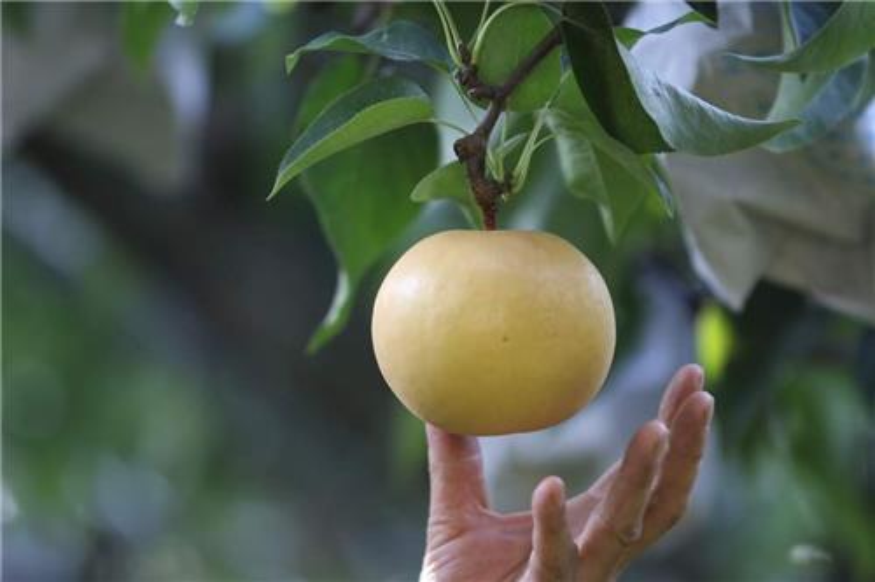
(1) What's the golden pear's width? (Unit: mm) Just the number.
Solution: 87
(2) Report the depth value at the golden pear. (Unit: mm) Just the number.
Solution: 838
